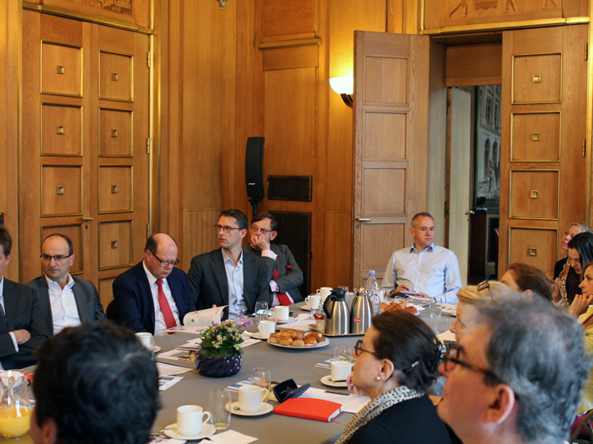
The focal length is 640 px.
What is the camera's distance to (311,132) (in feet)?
23.8

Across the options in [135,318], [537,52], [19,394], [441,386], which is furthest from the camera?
[537,52]

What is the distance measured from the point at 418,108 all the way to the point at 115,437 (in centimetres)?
597

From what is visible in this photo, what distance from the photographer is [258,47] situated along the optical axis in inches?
294

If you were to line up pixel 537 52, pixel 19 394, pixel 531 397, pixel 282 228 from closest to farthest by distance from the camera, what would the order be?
1. pixel 531 397
2. pixel 19 394
3. pixel 537 52
4. pixel 282 228

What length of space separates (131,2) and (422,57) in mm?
2974

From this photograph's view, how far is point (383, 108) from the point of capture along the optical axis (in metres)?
6.46

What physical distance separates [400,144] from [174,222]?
2.50m

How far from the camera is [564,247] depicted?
5.38 metres

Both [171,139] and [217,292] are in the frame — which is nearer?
[217,292]

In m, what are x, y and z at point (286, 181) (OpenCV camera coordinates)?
(-0.12, -0.47, 7.39)

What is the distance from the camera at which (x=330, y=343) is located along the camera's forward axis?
10.6 feet

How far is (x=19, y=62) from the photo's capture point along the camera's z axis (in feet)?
17.1

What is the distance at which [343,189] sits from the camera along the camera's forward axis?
7074 mm

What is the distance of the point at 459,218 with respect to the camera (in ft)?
25.4

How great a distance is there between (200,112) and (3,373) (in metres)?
5.22

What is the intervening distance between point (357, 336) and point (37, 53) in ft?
12.9

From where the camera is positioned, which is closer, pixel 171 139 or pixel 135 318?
pixel 135 318

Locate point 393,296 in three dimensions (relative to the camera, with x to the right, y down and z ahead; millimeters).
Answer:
(682, 524, 4522)

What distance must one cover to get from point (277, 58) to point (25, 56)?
9.47ft

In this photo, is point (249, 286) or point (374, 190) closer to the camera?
point (249, 286)

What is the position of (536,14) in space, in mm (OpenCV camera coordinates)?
(2320, -2006, 6212)

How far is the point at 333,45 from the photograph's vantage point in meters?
7.03
